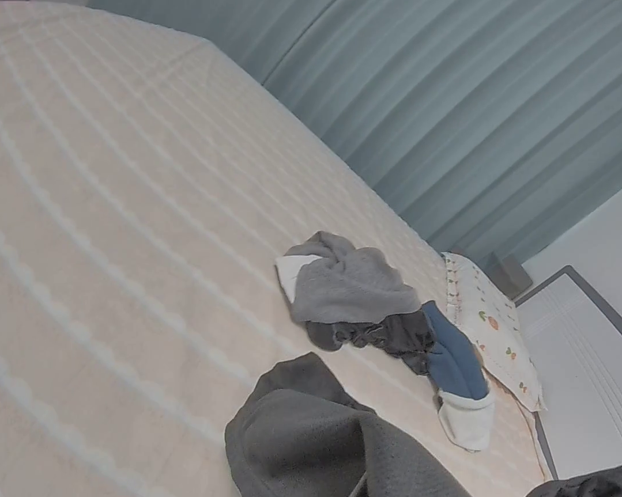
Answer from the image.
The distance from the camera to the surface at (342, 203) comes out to 36in.
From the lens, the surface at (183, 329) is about 12in away.
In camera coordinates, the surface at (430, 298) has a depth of 32in.
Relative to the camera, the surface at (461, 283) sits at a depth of 39in.
